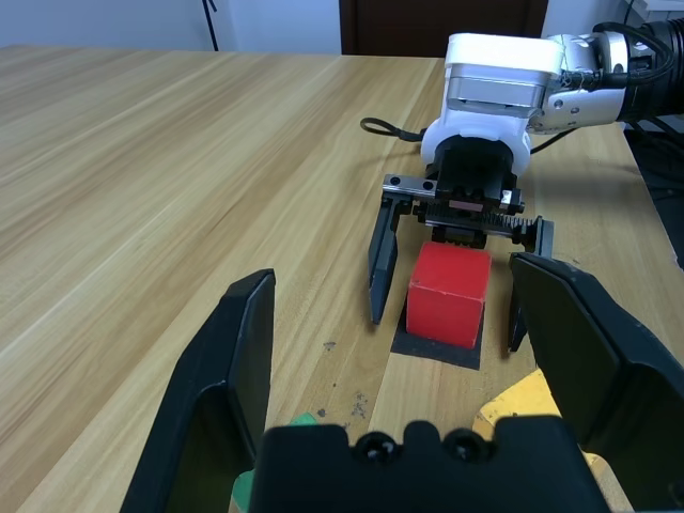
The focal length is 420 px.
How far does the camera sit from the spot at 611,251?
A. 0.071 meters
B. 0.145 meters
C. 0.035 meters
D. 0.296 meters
D
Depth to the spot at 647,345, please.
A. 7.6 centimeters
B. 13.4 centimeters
A
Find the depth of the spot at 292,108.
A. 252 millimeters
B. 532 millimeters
B
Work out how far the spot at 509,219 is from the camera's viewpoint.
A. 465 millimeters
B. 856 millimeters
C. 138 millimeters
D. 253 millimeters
D
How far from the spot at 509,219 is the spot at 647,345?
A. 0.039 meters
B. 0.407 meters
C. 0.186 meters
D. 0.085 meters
C
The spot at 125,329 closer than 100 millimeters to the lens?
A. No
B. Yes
A
